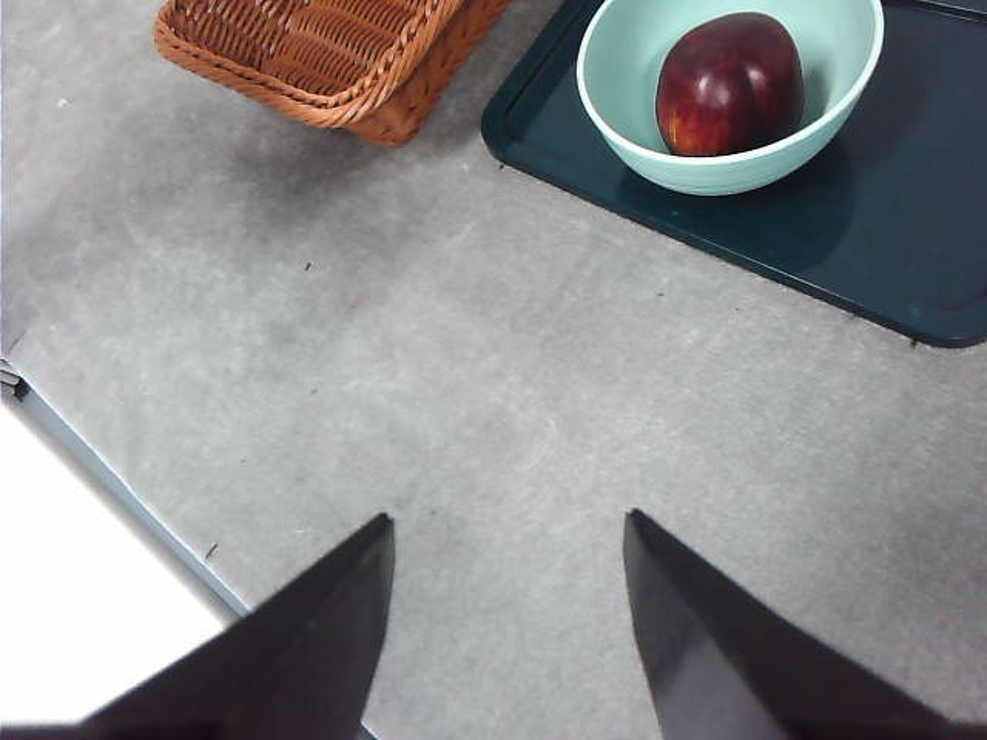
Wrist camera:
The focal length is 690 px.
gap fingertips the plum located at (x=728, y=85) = 229 millimeters
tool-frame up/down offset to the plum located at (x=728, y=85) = up 76 millimeters
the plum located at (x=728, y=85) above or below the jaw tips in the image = above
